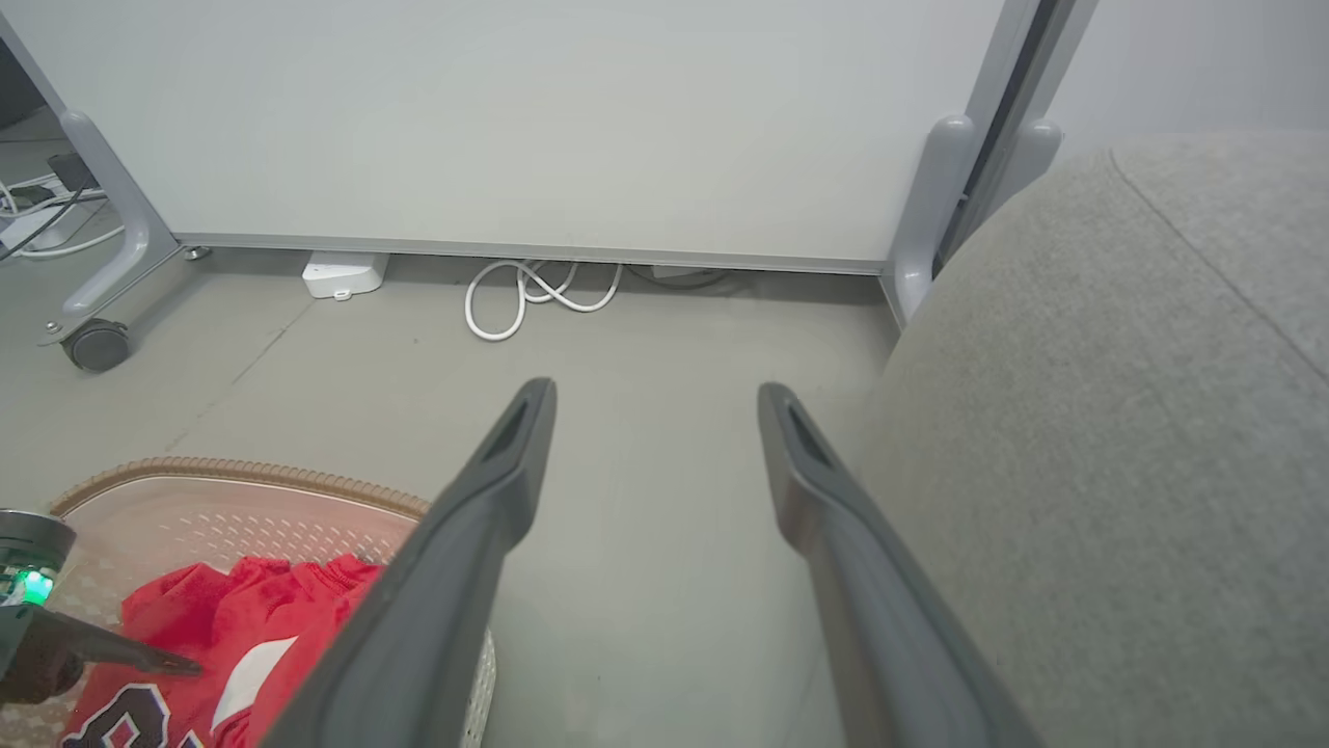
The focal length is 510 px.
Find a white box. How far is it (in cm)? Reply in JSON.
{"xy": [343, 274], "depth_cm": 67.3}
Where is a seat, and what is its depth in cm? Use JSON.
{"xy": [1121, 416], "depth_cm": 14.6}
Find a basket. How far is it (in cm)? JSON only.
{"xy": [240, 479], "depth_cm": 31.3}
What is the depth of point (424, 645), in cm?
5.8
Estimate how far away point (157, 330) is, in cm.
64.8
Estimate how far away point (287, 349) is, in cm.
61.7
